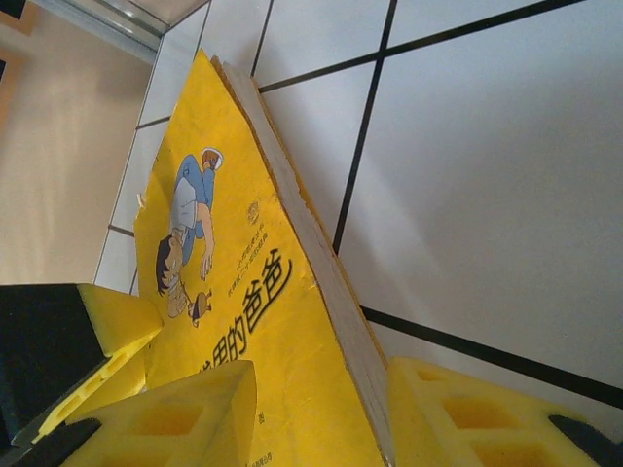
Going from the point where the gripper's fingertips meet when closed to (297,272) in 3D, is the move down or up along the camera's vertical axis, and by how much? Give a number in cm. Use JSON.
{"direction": "up", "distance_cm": 2.2}

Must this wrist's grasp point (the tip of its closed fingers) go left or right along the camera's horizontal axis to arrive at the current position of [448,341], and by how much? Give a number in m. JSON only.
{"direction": "right", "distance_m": 0.037}

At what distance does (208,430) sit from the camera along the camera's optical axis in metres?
0.061

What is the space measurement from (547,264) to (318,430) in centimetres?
7.9

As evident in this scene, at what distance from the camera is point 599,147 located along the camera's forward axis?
0.092m

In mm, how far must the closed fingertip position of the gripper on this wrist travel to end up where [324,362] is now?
25

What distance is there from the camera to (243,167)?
0.566 feet

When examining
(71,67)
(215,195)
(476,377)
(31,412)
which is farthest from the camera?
(71,67)

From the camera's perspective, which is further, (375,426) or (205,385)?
(375,426)

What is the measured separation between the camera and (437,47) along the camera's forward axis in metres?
0.134

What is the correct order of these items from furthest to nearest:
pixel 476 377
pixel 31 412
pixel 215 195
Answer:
pixel 215 195 > pixel 31 412 > pixel 476 377

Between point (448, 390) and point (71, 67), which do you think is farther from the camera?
point (71, 67)

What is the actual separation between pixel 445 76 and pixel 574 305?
83 millimetres

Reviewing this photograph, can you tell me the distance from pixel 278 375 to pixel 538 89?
0.118 metres

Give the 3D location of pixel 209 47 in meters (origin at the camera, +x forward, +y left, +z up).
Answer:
(0.287, 0.076, 0.143)

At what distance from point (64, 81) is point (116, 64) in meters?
0.059

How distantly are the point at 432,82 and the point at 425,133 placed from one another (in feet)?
0.063

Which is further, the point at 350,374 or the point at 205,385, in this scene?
the point at 350,374

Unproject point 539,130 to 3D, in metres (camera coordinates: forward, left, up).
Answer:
(0.103, -0.062, 0.029)

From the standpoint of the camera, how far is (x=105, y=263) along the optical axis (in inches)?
14.00

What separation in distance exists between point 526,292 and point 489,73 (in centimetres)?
6.8

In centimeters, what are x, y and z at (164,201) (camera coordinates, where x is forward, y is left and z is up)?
(23.6, 9.0, 2.2)

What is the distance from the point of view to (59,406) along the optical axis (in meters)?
0.141

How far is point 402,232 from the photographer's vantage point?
0.419 feet

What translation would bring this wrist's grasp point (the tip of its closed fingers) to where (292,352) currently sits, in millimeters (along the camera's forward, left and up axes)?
(36, 8, -4)

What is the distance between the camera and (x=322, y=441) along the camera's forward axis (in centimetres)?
11.2

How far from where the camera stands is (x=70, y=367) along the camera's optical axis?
0.145 m
